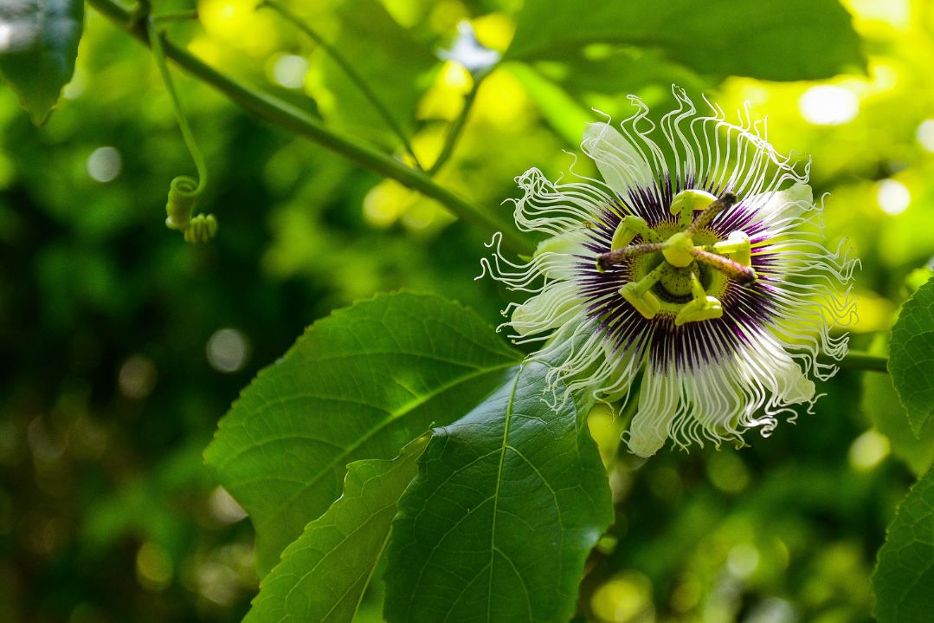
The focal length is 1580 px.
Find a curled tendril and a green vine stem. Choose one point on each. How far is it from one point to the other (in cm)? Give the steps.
Curled tendril: pixel (183, 183), depth ~ 29.5 cm
Green vine stem: pixel (312, 128), depth ~ 31.1 cm
Gap in the image plane ~ 2.5 cm
Depth gap = 31.1 - 29.5 = 1.6 cm
Total distance = sqrt(gap in the image plane**2 + depth gap**2) = sqrt(2.5**2 + 1.6**2) = 3.0 cm
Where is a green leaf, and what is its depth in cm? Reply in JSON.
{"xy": [690, 5], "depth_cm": 33.6}
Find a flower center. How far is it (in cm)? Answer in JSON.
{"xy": [681, 260], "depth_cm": 27.4}
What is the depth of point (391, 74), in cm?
38.0
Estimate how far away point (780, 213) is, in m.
0.289
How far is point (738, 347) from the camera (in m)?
0.285
